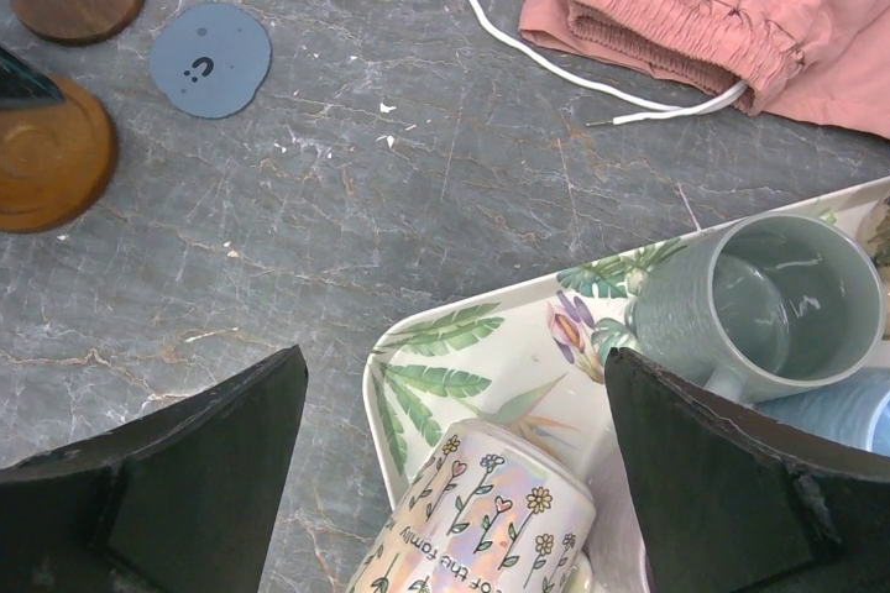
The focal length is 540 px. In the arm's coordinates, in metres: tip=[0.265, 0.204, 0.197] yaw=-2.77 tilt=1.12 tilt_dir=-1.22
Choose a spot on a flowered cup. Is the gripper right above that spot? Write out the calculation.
Flowered cup: at (482, 519)
Going straight down, the gripper lands at: (443, 393)
Gap right in the image ~ 0.016 m
Gap up in the image ~ -0.058 m
Image right, in the arm's axes = (cos(yaw), sin(yaw)) = (cos(-2.77), sin(-2.77)) = (-0.932, -0.363)
Image up, in the arm's axes = (-sin(yaw), cos(yaw)) = (0.363, -0.932)
Move = gap right * image right + gap up * image up = 0.016 * (-0.932, -0.363) + (-0.058) * (0.363, -0.932) = (-0.036, 0.048) m
New position = tip + move = (0.265, 0.204) + (-0.036, 0.048) = (0.229, 0.252) m
Distance to move = sqrt((-0.036)**2 + 0.048**2) = 0.060 m
Lined up (within 0.02 m)? 0.060 >= 0.02, so no
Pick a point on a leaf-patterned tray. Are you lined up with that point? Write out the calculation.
Leaf-patterned tray: at (457, 358)
Going straight down, the gripper lands at: (443, 393)
Gap right in the image ~ 0.008 m
Gap up in the image ~ 0.021 m
Image right, in the arm's axes = (cos(yaw), sin(yaw)) = (cos(-2.77), sin(-2.77)) = (-0.932, -0.363)
Image up, in the arm's axes = (-sin(yaw), cos(yaw)) = (0.363, -0.932)
Move = gap right * image right + gap up * image up = 0.008 * (-0.932, -0.363) + 0.021 * (0.363, -0.932) = (0.000, -0.022) m
New position = tip + move = (0.265, 0.204) + (0.000, -0.022) = (0.265, 0.182) m
Distance to move = sqrt(0.000**2 + (-0.022)**2) = 0.022 m
Lined up (within 0.02 m)? 0.022 >= 0.02, so no
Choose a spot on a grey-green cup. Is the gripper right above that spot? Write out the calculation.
Grey-green cup: at (760, 303)
Going straight down, the gripper lands at: (443, 393)
Gap right in the image ~ 0.197 m
Gap up in the image ~ 0.055 m
Image right, in the arm's axes = (cos(yaw), sin(yaw)) = (cos(-2.77), sin(-2.77)) = (-0.932, -0.363)
Image up, in the arm's axes = (-sin(yaw), cos(yaw)) = (0.363, -0.932)
Move = gap right * image right + gap up * image up = 0.197 * (-0.932, -0.363) + 0.055 * (0.363, -0.932) = (-0.164, -0.123) m
New position = tip + move = (0.265, 0.204) + (-0.164, -0.123) = (0.101, 0.081) m
Distance to move = sqrt((-0.164)**2 + (-0.123)**2) = 0.205 m
Lined up (within 0.02 m)? 0.205 >= 0.02, so no
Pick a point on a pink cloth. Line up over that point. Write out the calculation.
Pink cloth: at (779, 50)
Going straight down, the gripper lands at: (443, 393)
Gap right in the image ~ 0.212 m
Gap up in the image ~ 0.214 m
Image right, in the arm's axes = (cos(yaw), sin(yaw)) = (cos(-2.77), sin(-2.77)) = (-0.932, -0.363)
Image up, in the arm's axes = (-sin(yaw), cos(yaw)) = (0.363, -0.932)
Move = gap right * image right + gap up * image up = 0.212 * (-0.932, -0.363) + 0.214 * (0.363, -0.932) = (-0.120, -0.276) m
New position = tip + move = (0.265, 0.204) + (-0.120, -0.276) = (0.145, -0.072) m
Distance to move = sqrt((-0.120)**2 + (-0.276)**2) = 0.301 m
Lined up already (within 0.02 m)? 0.301 >= 0.02, so no
